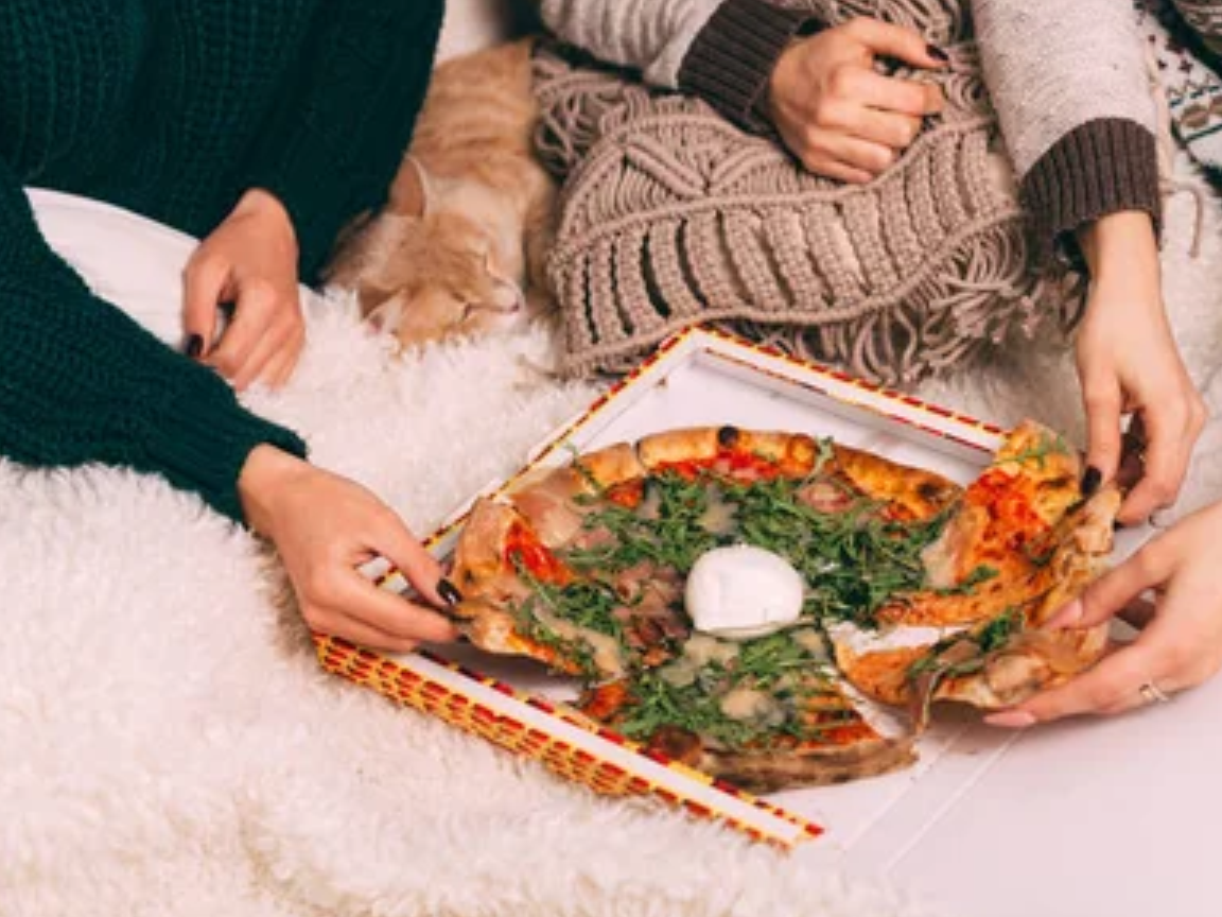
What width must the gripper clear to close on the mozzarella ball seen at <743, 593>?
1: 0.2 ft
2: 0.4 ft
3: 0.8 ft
1
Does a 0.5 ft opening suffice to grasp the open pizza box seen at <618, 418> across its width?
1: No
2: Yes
1
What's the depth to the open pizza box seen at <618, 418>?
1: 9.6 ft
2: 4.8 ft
2
